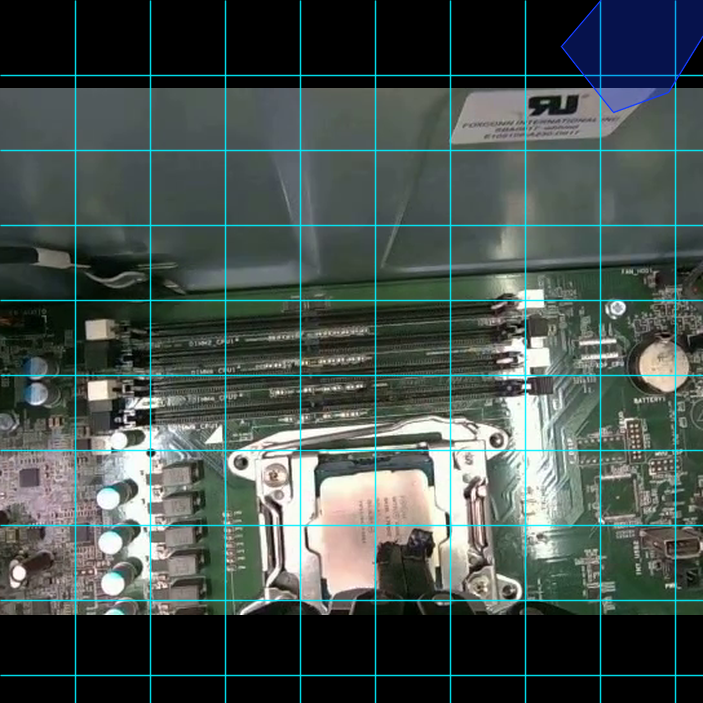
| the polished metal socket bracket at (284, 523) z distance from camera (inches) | 7.1 |
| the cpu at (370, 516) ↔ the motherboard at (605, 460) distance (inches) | 3.7 |
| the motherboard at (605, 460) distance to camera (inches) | 7.5 |
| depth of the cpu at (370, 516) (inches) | 7.0 |
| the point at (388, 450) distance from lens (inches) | 7.3 |
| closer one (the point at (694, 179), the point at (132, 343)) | point at (694, 179) |
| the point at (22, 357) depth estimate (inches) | 7.4 |
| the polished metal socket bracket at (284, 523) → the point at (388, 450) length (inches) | 1.8 |
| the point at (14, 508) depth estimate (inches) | 7.2 |
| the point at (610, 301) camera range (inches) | 7.7 |
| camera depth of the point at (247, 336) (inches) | 7.5 |
